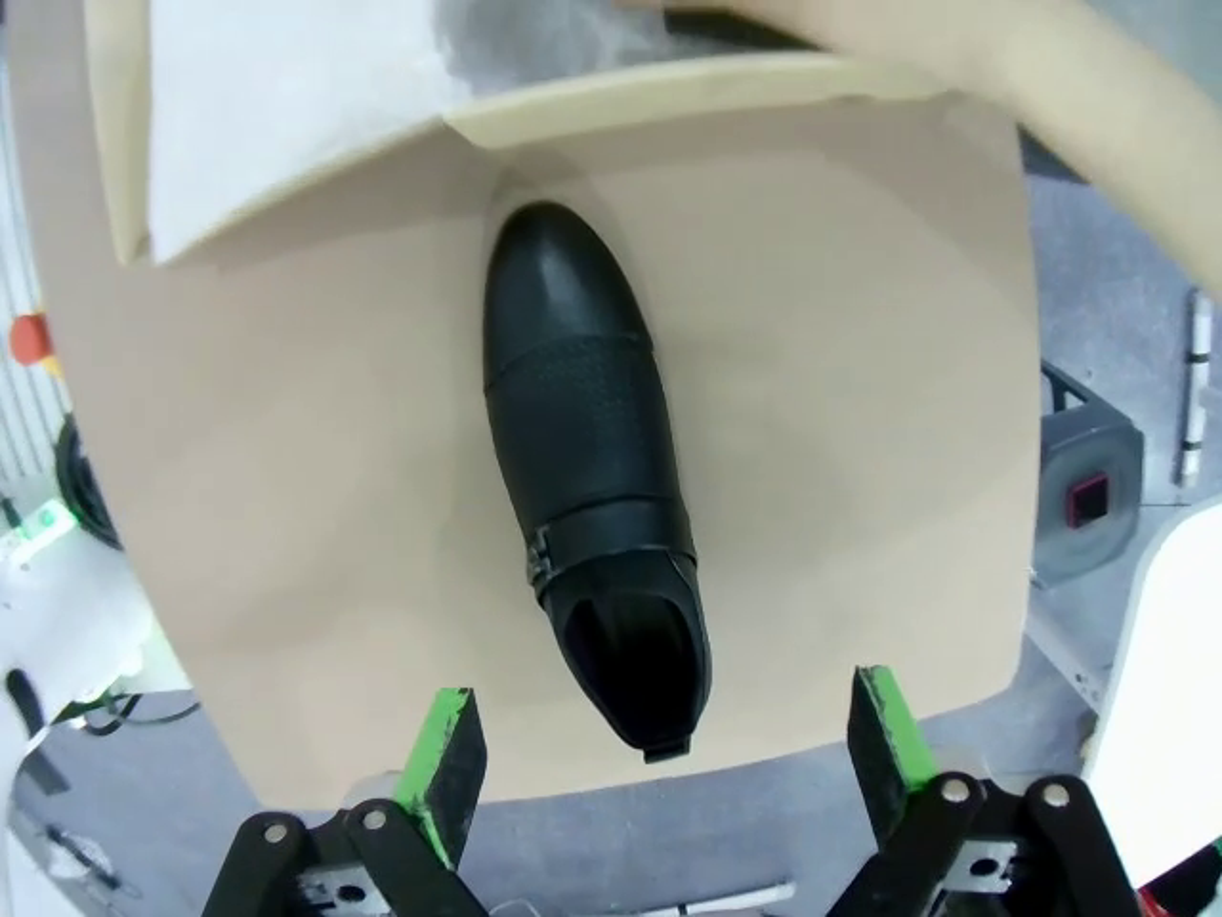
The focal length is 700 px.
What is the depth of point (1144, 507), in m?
1.286
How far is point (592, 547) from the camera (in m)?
0.280
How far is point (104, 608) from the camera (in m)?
0.466
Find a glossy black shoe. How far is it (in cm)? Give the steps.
Pixel: (579, 421)
Edges: (533, 204), (652, 761)
Size in the image = √((652 - 533)² + (761 - 204)²) = 570 px
Actual size ≈ 25.9 cm
Depth = focal length · actual size / size in the image = 700 · 25.9 / 570 = 31.8 cm
